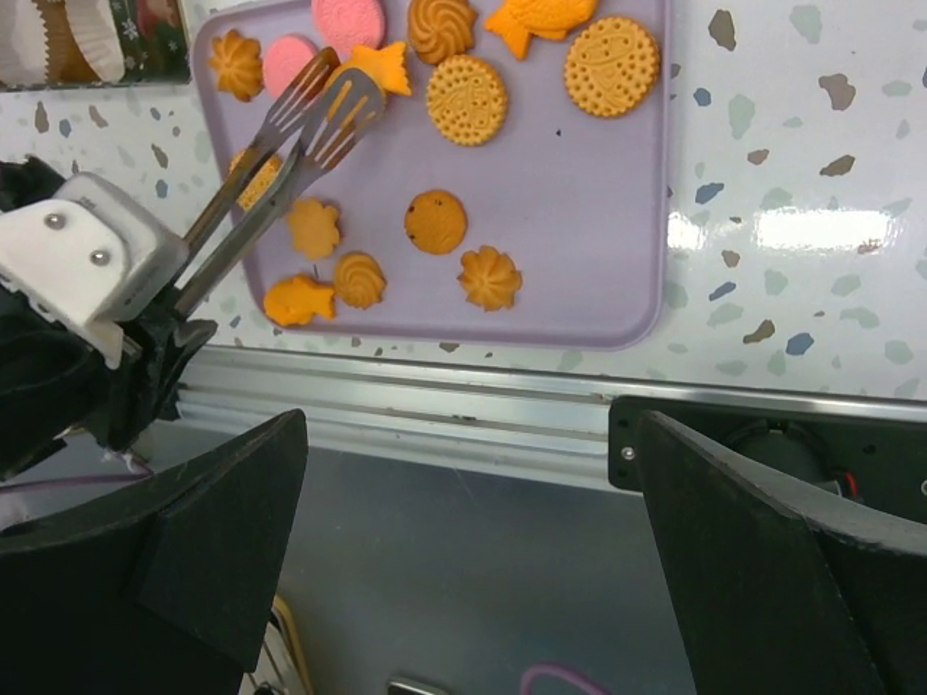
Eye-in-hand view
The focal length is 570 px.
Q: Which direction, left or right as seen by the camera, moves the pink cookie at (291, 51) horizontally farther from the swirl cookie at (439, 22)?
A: left
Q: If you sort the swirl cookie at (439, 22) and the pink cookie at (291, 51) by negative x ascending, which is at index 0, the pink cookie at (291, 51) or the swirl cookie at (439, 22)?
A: the swirl cookie
